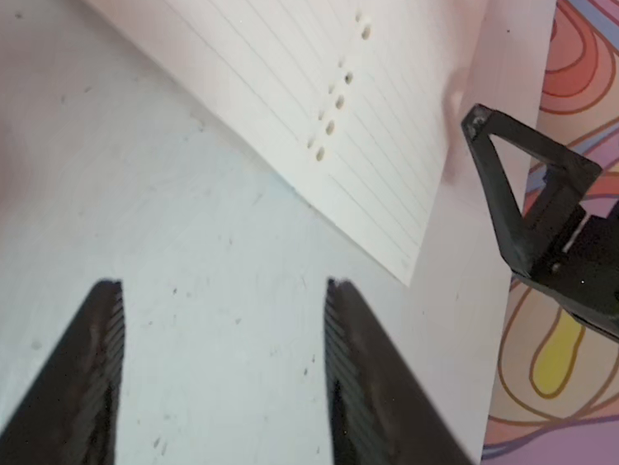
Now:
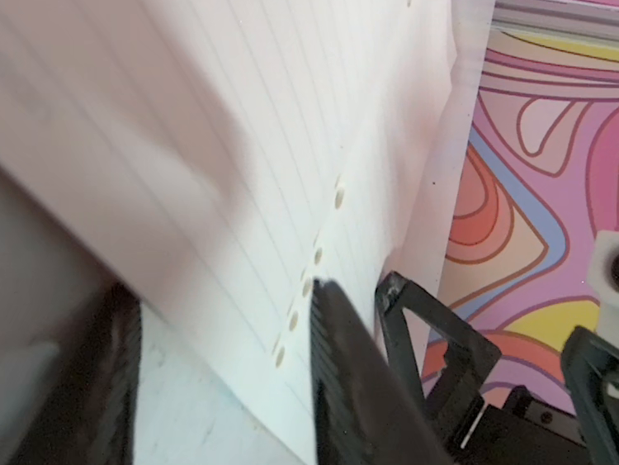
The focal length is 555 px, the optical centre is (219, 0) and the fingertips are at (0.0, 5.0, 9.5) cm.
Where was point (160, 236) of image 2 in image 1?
[174, 26]
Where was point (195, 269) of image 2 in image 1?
[205, 52]
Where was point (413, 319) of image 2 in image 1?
[502, 145]
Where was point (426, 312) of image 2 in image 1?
[514, 137]
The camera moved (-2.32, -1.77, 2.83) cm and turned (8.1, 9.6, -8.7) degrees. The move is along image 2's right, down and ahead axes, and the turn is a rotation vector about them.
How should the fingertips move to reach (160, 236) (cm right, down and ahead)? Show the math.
Match in image 1: (174, 26)
Lens distortion: small, but non-square pixels can throw off triangulation
Depth ≈ 9.7 cm
Right of the camera ≈ -1.0 cm
Down from the camera ≈ 3.9 cm
From the fingertips = (right, down, depth) - fingertips = (-1.0, 3.9, 9.7) - (0.0, 5.0, 9.5) = (-1.0, -1.1, 0.2) cm
Between the fingers? maybe
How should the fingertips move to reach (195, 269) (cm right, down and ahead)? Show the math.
Match in image 1: (205, 52)
Lens distortion: small, but non-square pixels can throw off triangulation
Depth ≈ 10.9 cm
Right of the camera ≈ -0.5 cm
Down from the camera ≈ 4.9 cm
From the fingertips = (right, down, depth) - fingertips = (-0.5, 4.9, 10.9) - (0.0, 5.0, 9.5) = (-0.5, -0.1, 1.4) cm
Between the fingers? maybe
